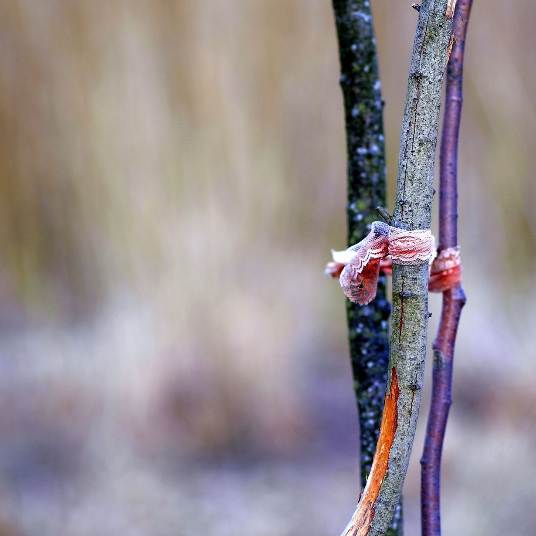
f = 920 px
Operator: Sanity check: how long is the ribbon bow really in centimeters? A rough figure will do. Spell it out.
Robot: Eight centimetres
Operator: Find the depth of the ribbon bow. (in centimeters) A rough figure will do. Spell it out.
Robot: Fifty-one centimetres
